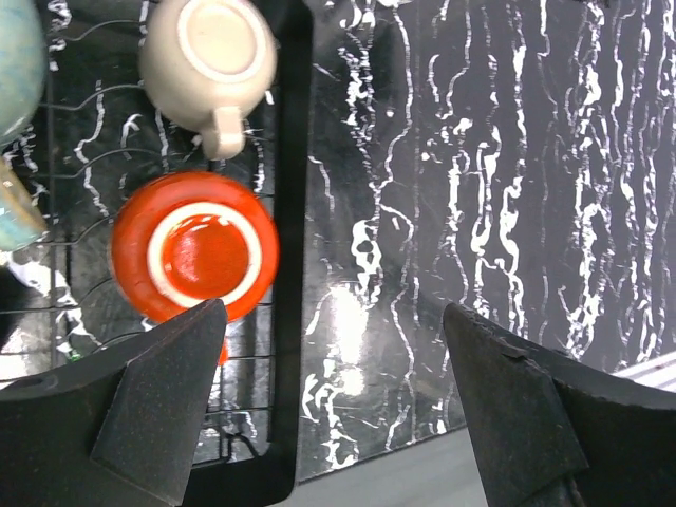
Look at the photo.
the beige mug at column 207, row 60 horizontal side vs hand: Left.
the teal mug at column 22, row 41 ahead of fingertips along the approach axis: 7.1 cm.
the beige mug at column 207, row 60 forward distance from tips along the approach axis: 11.1 cm.
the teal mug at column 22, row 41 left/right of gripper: Left.
